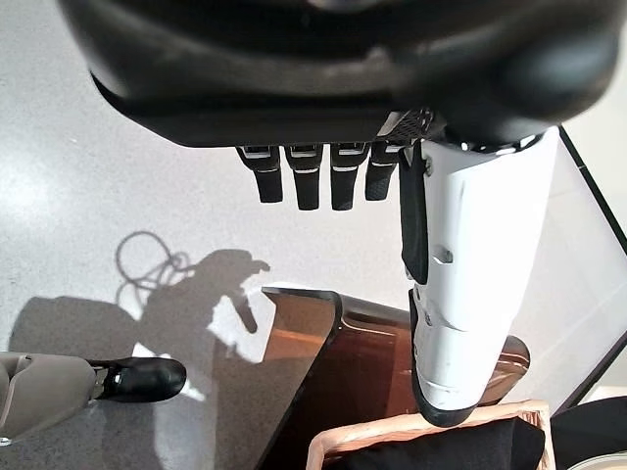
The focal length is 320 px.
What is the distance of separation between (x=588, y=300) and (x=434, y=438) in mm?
1160

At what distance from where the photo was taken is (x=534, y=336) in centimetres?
89.1

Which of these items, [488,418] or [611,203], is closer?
[488,418]

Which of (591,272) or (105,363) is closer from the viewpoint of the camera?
(105,363)

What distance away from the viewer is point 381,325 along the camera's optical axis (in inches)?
12.03

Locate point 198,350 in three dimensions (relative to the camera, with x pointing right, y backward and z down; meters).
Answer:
(-0.211, -0.535, 0.205)

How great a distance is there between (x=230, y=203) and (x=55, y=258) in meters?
0.288

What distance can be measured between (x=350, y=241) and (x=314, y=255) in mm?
99

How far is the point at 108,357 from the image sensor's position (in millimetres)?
481

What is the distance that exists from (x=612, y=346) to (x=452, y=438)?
1226 millimetres

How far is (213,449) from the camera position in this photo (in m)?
0.509

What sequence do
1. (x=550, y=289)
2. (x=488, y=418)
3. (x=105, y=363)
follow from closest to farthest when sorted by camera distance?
(x=488, y=418), (x=105, y=363), (x=550, y=289)

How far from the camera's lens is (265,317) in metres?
0.597

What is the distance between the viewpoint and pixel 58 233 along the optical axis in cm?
48.9

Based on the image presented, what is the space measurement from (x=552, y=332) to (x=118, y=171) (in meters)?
1.194

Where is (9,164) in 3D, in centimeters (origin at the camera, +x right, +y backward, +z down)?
(-48.6, -48.0, -10.3)

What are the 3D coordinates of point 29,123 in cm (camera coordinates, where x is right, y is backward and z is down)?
(-47.6, -50.3, -17.5)

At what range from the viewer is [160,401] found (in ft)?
1.634

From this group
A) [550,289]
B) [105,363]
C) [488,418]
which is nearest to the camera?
[488,418]

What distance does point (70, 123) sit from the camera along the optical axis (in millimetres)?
529

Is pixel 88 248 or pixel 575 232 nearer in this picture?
pixel 88 248

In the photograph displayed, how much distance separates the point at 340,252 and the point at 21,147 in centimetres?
59.4

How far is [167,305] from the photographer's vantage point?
530mm
